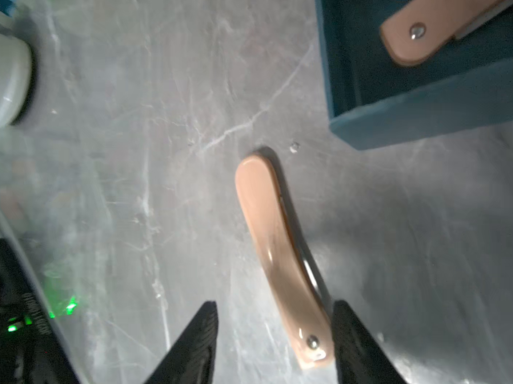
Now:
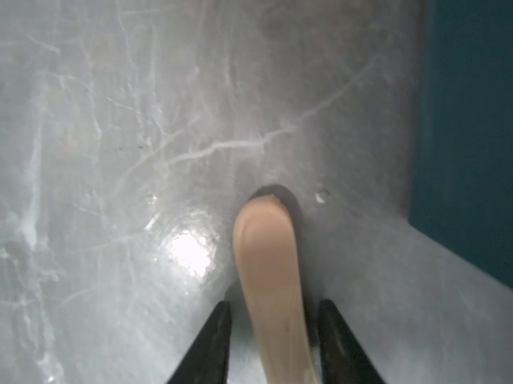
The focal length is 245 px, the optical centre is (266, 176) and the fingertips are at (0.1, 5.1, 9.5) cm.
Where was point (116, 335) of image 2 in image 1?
[187, 263]
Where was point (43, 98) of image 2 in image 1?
[147, 132]
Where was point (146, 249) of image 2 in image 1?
[197, 205]
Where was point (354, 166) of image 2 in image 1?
[312, 120]
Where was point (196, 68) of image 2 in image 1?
[211, 91]
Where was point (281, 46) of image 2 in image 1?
[254, 60]
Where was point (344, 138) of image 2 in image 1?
[302, 103]
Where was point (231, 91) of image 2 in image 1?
[230, 97]
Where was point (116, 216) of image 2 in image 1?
[181, 189]
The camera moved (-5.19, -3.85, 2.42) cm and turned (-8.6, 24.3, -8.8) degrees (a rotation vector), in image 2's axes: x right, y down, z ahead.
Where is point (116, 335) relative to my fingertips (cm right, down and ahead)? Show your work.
Same point in image 1: (187, 263)
Lens distortion: small
Corrected for the turn = (187, 263) rotated by (8.6, -24.3, 8.8) degrees = (38, 216)
Disparity in y = 216 − 335 = -119 px
Pixels from centre = 216 − 176 = 40 px
Depth = (focal length × move down − pixels from centre × move ahead) / disparity = (245 × (-3.85) − 40 × 2.42) / (-119) = (-943.25 − 96.8) / (-119) = -1040.05 / (-119) = 8.7 cm
Right of the camera ≈ -5.4 cm
Down from the camera ≈ 5.3 cm
Offset = (right, down, depth) − fingertips = (-5.4, 5.3, 8.7) − (0.1, 5.1, 9.5) = (-5.5, 0.2, -0.8) cm
Is that point where the fingertips would close? no
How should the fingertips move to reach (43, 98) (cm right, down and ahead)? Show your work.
Same point in image 1: (147, 132)
Lens distortion: small
Corrected for the turn = (147, 132) rotated by (8.6, -24.3, 8.8) degrees = (-24, 28)
Disparity in y = 28 − 98 = -70 px
Pixels from centre = 28 − 176 = -148 px
Depth = (focal length × move down − pixels from centre × move ahead) / disparity = (245 × (-3.85) − (-148) × 2.42) / (-70) = (-943.25 − (-358.16)) / (-70) = -585.09 / (-70) = 8.4 cm
Right of the camera ≈ -7.7 cm
Down from the camera ≈ -2.5 cm
Offset = (right, down, depth) − fingertips = (-7.7, -2.5, 8.4) − (0.1, 5.1, 9.5) = (-7.8, -7.6, -1.1) cm
Is that point where the fingertips would close? no
